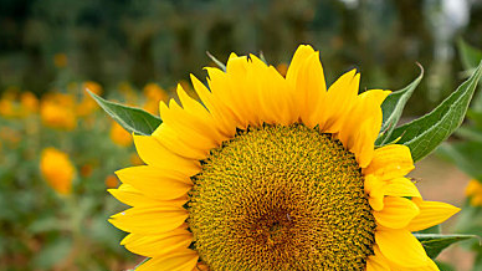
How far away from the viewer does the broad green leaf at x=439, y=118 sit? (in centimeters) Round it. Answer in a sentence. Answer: The broad green leaf at x=439, y=118 sits about 45 centimetres away.
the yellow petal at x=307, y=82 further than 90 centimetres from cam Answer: Nope.
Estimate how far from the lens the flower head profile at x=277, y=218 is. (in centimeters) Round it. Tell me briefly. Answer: 46 centimetres.
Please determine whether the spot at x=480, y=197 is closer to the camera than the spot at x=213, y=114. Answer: Nope.
